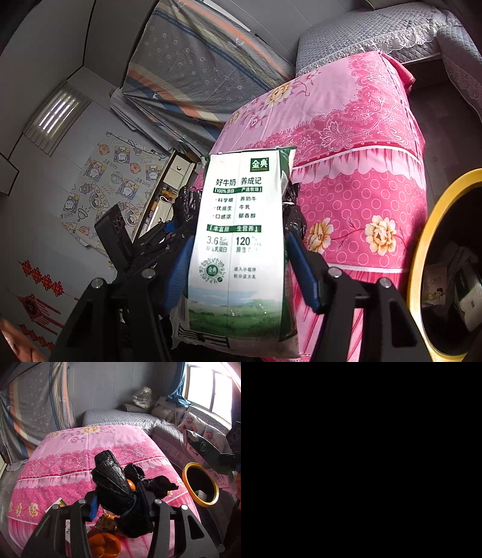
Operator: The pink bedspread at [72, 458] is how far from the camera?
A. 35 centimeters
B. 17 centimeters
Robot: A. 35 centimeters
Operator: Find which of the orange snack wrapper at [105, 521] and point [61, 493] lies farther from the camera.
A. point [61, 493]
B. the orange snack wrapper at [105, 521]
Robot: A. point [61, 493]
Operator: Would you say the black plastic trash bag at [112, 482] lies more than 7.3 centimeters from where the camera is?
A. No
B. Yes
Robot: B. Yes
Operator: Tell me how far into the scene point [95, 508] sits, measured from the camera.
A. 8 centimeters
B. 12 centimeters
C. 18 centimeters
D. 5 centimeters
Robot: A. 8 centimeters
